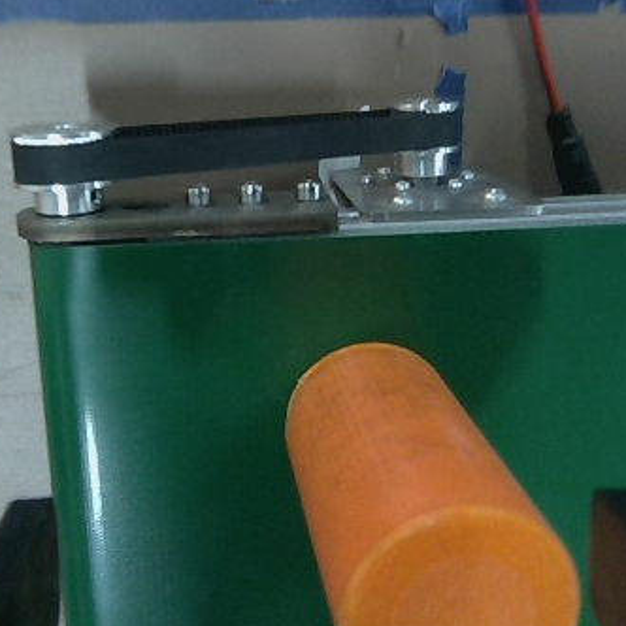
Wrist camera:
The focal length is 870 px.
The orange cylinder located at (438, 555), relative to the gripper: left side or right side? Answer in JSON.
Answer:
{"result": "right"}
